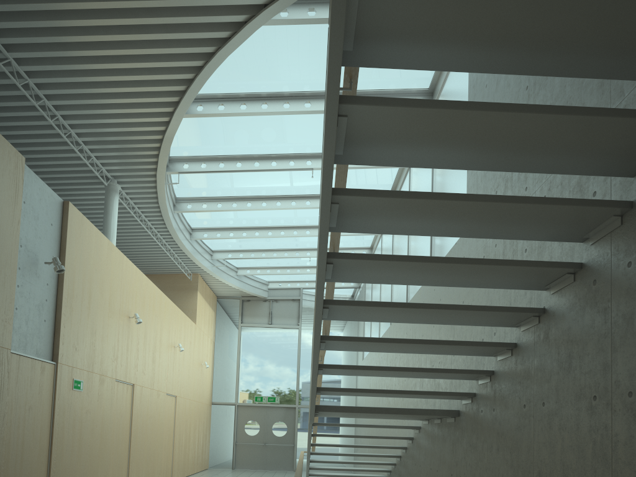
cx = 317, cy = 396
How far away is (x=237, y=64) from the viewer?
6.63 meters

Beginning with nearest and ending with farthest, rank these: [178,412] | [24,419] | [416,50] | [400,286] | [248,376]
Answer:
[416,50]
[24,419]
[400,286]
[178,412]
[248,376]

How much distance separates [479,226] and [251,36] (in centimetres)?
486

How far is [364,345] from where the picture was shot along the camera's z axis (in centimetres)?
420

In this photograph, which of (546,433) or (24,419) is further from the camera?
(24,419)

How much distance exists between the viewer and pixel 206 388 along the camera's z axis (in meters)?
16.2

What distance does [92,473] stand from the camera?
25.4 feet

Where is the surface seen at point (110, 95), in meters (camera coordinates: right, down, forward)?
(-2.53, -3.66, 6.43)

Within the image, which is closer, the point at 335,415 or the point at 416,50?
the point at 416,50

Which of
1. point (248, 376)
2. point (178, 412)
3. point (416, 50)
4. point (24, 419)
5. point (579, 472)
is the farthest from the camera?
point (248, 376)

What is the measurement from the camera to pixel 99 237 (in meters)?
7.66

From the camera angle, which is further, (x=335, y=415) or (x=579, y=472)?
(x=335, y=415)

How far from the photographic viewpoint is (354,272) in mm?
3345

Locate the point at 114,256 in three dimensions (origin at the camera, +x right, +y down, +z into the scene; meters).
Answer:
(-3.19, -2.19, 8.29)

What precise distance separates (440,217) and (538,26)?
3.33 feet

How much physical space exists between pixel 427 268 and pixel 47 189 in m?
5.22

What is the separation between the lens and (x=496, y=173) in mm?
4648

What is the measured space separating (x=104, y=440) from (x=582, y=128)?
758cm

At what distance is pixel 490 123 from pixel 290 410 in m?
15.3

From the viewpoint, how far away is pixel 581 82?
321 cm

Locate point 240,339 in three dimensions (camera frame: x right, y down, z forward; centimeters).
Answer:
(-257, -188, 1738)

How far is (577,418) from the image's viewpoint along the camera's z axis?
3.10 metres

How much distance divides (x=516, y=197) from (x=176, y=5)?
4.32 meters
